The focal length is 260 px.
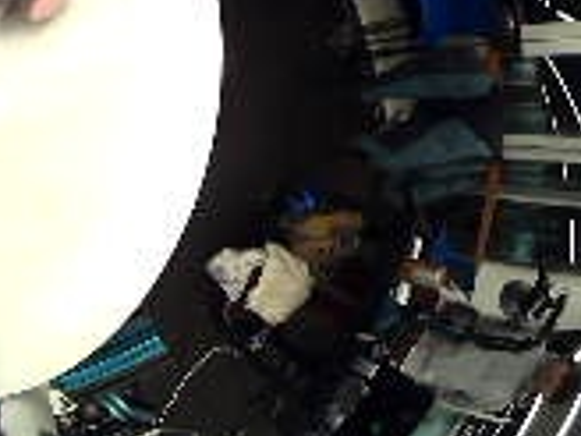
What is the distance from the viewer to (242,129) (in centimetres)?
128.1

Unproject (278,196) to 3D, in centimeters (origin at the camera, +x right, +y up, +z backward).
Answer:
(-7.0, 12.2, -159.5)

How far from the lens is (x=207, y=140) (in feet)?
1.190

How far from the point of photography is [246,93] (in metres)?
1.239

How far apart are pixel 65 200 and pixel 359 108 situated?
85.43 inches

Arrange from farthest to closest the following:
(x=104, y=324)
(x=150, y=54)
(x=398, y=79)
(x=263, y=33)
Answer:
1. (x=263, y=33)
2. (x=398, y=79)
3. (x=104, y=324)
4. (x=150, y=54)

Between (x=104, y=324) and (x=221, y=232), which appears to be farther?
(x=221, y=232)

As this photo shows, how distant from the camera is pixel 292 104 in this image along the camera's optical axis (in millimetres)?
1492

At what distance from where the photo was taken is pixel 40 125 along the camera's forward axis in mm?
198

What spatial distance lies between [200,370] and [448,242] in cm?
182.2

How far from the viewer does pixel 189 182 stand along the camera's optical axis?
0.364 m

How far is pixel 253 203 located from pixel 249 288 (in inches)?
18.45

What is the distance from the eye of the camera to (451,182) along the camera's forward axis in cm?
127.0

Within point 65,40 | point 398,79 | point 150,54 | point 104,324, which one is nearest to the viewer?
point 65,40

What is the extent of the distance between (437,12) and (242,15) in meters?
0.970

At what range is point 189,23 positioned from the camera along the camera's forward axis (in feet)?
0.918

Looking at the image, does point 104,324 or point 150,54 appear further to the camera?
point 104,324

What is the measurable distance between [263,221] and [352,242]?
0.501 m

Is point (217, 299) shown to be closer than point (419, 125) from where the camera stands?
No

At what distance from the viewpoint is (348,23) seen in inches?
66.47

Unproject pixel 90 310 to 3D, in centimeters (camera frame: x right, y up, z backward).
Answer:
(-26.3, -15.1, -31.2)

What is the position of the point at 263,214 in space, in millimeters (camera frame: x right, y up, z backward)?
(-148, 17, -1549)

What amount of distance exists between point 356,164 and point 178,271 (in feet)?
5.165
